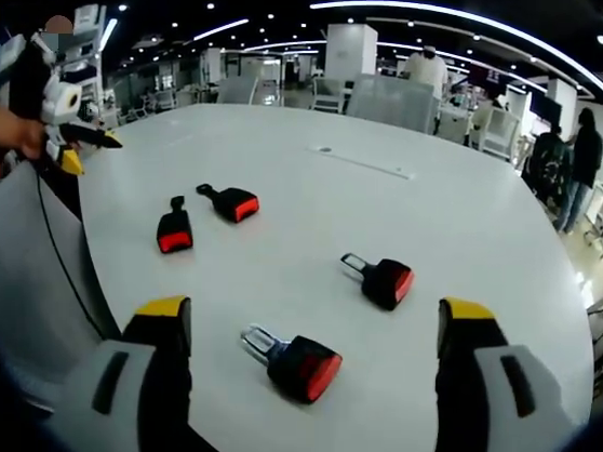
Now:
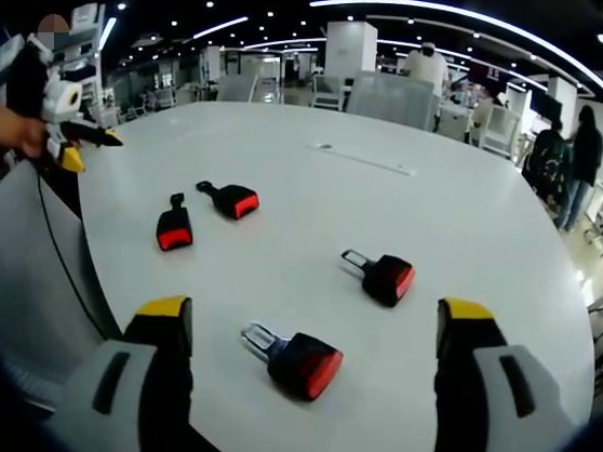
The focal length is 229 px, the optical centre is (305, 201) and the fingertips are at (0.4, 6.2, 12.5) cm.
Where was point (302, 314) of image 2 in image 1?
[301, 315]
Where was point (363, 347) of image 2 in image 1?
[363, 349]
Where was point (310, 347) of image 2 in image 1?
[308, 350]
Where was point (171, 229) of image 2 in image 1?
[171, 232]
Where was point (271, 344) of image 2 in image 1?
[271, 347]
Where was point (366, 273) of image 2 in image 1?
[366, 276]
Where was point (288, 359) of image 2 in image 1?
[287, 362]
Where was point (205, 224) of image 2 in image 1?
[205, 227]
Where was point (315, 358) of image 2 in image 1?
[313, 361]
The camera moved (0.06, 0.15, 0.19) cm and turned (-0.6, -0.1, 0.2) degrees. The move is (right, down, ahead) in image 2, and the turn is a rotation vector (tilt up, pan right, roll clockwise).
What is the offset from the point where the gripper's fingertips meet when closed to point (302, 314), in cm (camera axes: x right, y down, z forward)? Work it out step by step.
In image 1: (301, 315)
Lens distortion: small
Corrected for the turn = (301, 315) rotated by (0.6, 0.1, -0.2) degrees = (302, 312)
Parallax in y = 312 - 314 = -2 px, too small to triangulate
Depth by eye ≈ 20.6 cm
Right of the camera ≈ -0.4 cm
Down from the camera ≈ 11.1 cm
From the fingertips = (right, down, depth) - fingertips = (-0.4, 11.1, 20.6) - (0.4, 6.2, 12.5) = (-0.8, 4.9, 8.1) cm
Between the fingers? no
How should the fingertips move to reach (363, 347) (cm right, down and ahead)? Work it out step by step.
In image 1: (363, 349)
Lens distortion: too large to triangulate
Depth by eye ≈ 17.3 cm
Right of the camera ≈ 5.3 cm
Down from the camera ≈ 13.3 cm
From the fingertips = (right, down, depth) - fingertips = (5.3, 13.3, 17.3) - (0.4, 6.2, 12.5) = (4.9, 7.1, 4.8) cm
Between the fingers? no
